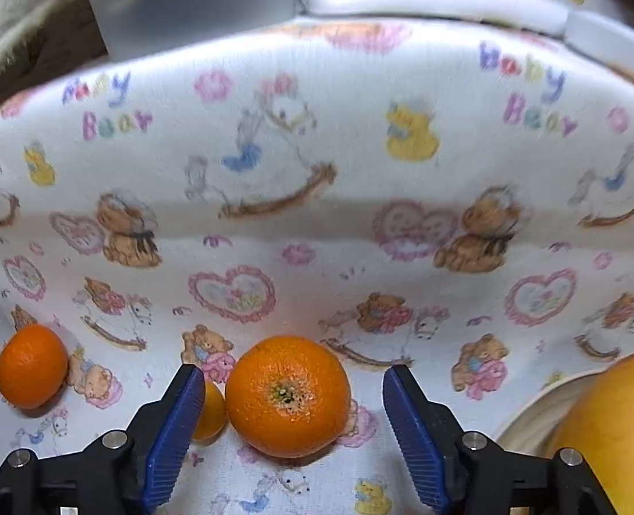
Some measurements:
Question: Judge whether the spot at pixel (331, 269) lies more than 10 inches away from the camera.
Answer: no

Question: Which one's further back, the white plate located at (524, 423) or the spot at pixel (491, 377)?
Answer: spot at pixel (491, 377)

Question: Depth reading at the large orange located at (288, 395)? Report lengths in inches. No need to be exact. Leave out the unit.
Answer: 5

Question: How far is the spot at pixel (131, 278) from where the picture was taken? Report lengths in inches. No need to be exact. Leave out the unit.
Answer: 5

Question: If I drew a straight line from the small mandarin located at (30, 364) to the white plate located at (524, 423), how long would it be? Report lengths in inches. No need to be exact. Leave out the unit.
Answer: 9

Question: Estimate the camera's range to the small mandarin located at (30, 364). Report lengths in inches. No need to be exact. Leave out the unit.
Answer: 5

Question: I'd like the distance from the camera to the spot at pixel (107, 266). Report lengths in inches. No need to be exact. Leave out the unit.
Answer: 5

